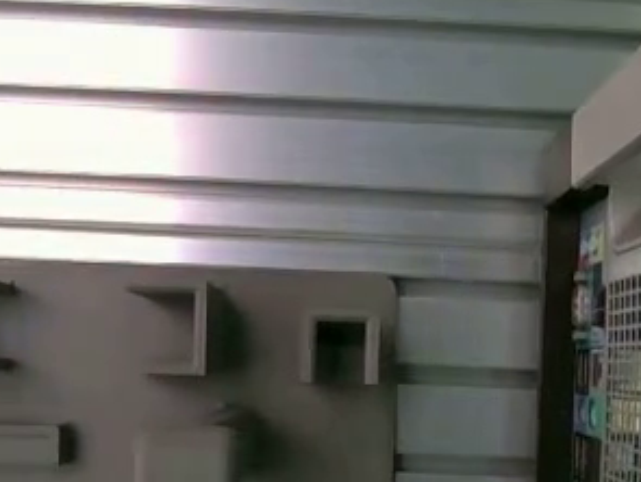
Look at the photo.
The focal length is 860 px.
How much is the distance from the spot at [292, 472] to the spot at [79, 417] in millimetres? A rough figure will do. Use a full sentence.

The spot at [79, 417] lies at a distance from the spot at [292, 472] of about 97mm.

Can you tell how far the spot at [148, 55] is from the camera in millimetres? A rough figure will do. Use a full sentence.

Looking through the camera, the spot at [148, 55] is about 406mm away.

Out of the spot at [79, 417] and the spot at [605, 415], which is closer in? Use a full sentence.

Between the spot at [605, 415] and the spot at [79, 417], the nearer to the camera turns out to be the spot at [605, 415].

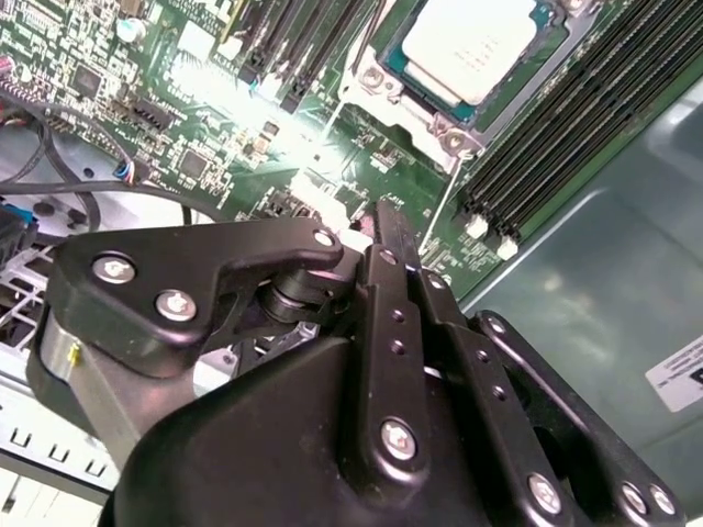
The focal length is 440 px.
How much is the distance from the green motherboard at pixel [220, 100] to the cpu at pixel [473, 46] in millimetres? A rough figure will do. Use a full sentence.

The cpu at pixel [473, 46] lies at a distance from the green motherboard at pixel [220, 100] of about 115mm.

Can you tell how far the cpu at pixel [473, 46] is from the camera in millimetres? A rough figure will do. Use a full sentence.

Looking through the camera, the cpu at pixel [473, 46] is about 177mm away.

